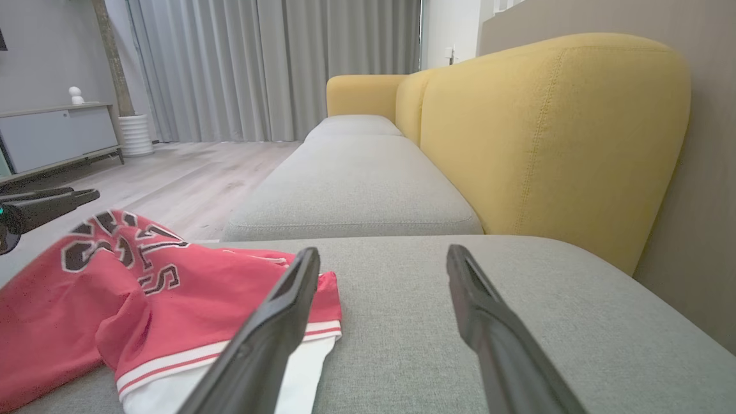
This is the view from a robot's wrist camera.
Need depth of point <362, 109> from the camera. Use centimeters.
284.3 cm from the camera.
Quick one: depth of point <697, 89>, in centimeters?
53.5 cm, roughly.
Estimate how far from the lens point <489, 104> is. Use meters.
It's roughly 0.720 m from the lens.
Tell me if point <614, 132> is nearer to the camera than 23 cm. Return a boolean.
False
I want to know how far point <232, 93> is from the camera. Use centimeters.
362.0 cm.
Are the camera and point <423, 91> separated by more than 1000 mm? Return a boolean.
True
